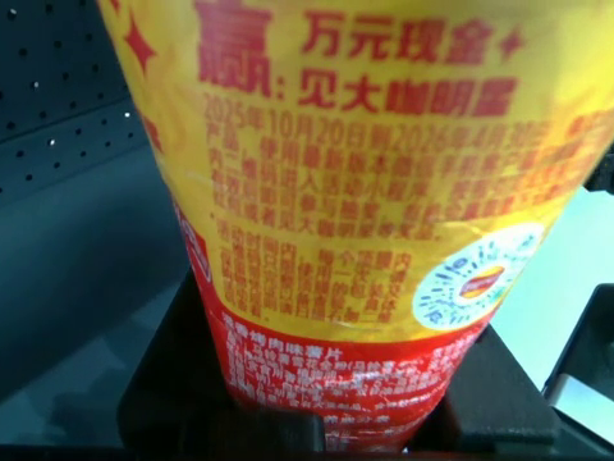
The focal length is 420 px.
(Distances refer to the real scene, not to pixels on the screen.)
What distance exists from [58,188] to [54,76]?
0.290ft

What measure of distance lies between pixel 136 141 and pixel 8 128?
0.110 metres

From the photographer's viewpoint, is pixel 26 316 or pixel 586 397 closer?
pixel 26 316

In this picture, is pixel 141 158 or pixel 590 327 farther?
pixel 590 327

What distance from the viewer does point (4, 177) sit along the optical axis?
0.295m

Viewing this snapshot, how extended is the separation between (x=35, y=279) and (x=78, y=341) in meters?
0.058

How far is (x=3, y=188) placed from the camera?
0.298 metres

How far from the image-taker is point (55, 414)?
8.69 inches

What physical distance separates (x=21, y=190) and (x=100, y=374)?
16.7cm

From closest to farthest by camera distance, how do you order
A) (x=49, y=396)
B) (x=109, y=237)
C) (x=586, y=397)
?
1. (x=49, y=396)
2. (x=109, y=237)
3. (x=586, y=397)

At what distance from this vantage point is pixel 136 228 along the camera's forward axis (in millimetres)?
322

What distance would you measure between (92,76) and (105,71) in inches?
0.45

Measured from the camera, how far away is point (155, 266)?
303 mm

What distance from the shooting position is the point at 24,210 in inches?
11.99

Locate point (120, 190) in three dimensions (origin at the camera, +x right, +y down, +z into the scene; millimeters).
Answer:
(-158, -34, 344)

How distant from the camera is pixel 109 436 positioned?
22.2 cm

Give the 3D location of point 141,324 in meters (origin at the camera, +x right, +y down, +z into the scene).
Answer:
(-0.111, 0.063, 0.271)

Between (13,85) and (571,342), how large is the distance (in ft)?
1.964

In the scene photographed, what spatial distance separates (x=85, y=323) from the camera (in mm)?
260

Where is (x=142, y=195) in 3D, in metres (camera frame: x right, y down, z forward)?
(-0.140, -0.030, 0.346)

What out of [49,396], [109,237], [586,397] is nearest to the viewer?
[49,396]

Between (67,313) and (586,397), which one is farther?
(586,397)

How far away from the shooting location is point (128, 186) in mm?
348
